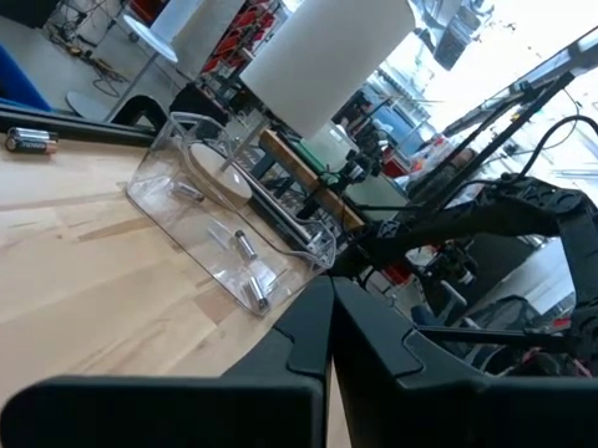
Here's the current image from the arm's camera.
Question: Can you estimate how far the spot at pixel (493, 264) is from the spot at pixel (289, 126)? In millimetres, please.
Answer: 3046 millimeters

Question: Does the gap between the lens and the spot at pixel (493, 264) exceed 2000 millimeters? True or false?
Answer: true

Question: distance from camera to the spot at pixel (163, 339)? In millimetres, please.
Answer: 339 millimeters

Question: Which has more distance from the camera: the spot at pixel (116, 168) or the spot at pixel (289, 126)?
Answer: the spot at pixel (289, 126)

